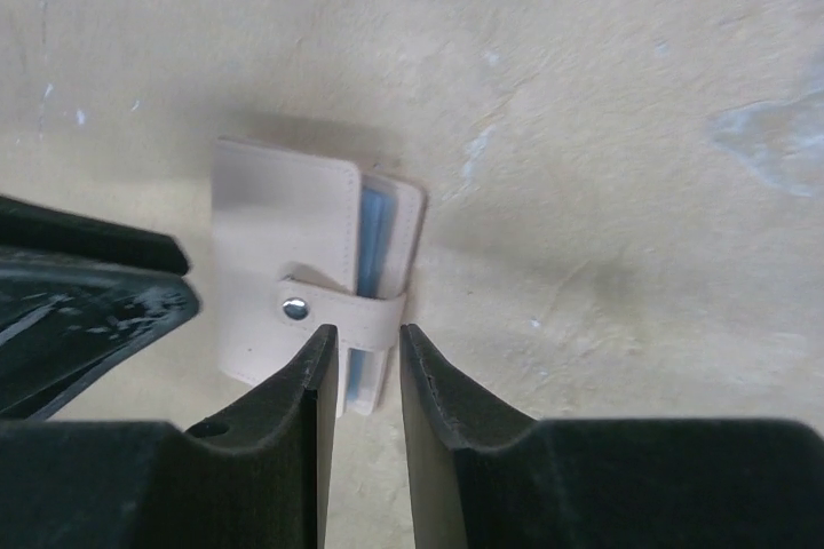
Shifting the pale blue credit card at (375, 200) onto where the wallet at (315, 220) is means going, along the camera's axes, 0.022m left, 0.007m down and 0.001m forward.
The correct sideways move for the gripper to avoid the small metal snap is to the right.
Toward the small metal snap, the pale blue credit card must move in the image in this vertical direction: down.
